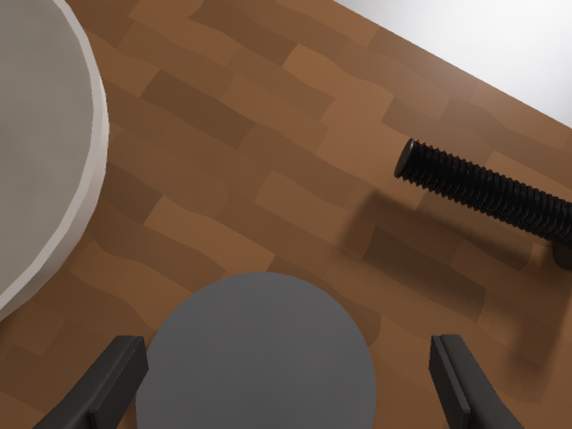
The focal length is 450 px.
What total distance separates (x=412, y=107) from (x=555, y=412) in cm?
15.8

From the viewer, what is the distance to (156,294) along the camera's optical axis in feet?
0.65

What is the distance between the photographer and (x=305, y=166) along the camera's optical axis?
0.712 feet

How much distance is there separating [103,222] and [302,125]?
103mm

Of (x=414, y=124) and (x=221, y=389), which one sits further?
(x=414, y=124)

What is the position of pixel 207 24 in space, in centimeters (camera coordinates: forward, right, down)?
(23.5, -4.0, -9.9)

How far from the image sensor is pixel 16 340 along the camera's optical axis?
0.19 m

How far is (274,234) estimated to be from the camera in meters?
0.21

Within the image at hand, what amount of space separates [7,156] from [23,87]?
0.03 meters

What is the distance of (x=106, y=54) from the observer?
0.23 m

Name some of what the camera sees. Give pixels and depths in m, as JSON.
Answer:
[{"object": "coaster", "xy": [257, 360], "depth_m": 0.190}]

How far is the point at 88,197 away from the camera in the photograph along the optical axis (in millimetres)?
147

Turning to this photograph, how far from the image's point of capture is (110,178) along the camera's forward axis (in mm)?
212

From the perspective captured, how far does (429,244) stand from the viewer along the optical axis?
0.687 feet

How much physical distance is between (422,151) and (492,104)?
0.07 metres

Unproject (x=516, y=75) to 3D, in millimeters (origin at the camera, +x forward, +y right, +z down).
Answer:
(236, 125, -75)
